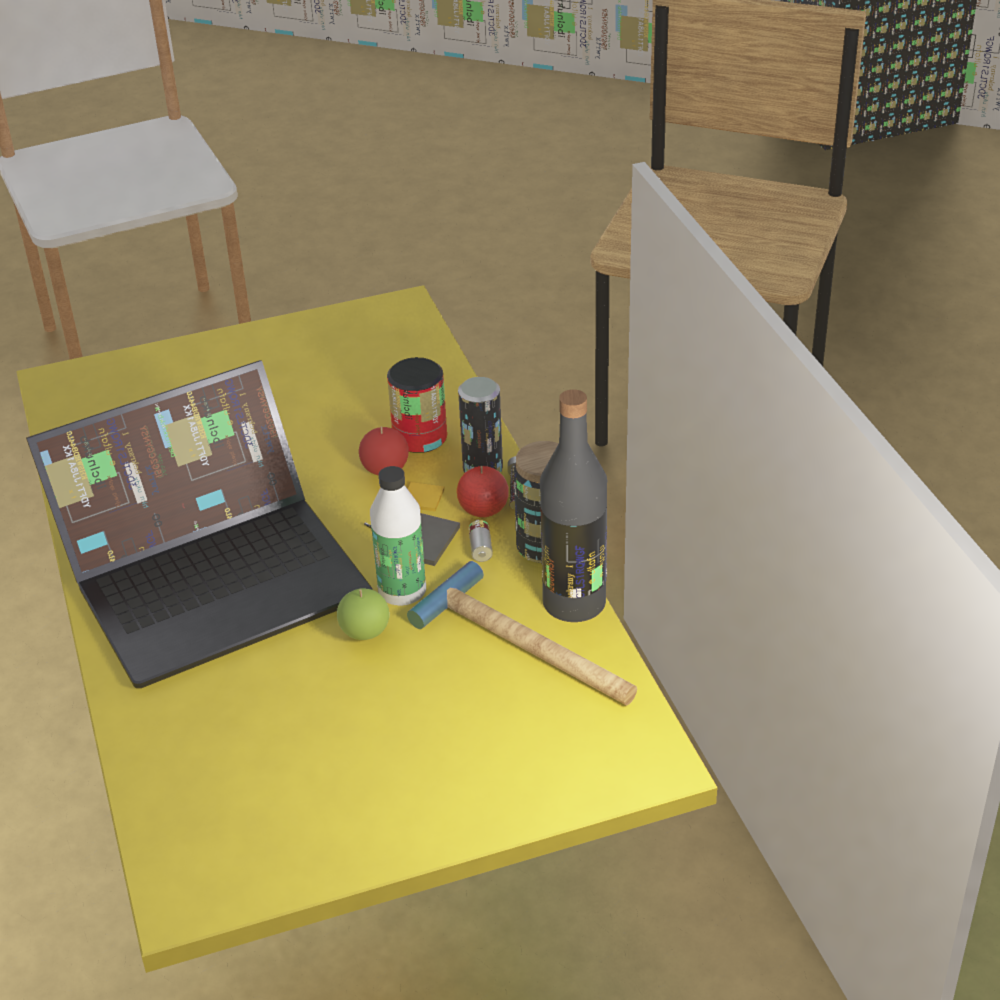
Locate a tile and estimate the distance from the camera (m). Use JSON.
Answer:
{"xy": [426, 495], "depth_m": 2.189}

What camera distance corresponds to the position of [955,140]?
4614 millimetres

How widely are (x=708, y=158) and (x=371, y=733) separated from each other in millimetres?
3032

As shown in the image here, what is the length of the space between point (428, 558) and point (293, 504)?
0.677 feet

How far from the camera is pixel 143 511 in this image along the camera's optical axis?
2.096 metres

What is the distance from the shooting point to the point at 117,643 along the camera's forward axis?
78.19 inches

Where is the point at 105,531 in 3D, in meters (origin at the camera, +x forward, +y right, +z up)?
(2.079, -0.484, -0.039)

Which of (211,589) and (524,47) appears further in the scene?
(524,47)

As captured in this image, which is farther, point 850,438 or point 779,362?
point 779,362

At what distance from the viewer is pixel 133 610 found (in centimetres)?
202.8

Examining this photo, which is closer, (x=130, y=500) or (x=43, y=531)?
(x=130, y=500)

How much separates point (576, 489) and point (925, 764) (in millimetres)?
602

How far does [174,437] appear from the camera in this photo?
2103 millimetres

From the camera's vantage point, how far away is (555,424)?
368.3 cm

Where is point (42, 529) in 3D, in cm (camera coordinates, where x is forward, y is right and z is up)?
(346.4, -93.5, -6.0)

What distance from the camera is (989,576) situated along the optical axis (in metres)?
1.855

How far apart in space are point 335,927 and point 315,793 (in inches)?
37.08

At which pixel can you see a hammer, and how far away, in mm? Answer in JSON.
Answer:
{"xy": [514, 632], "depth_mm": 1963}

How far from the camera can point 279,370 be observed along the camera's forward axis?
2.427 m
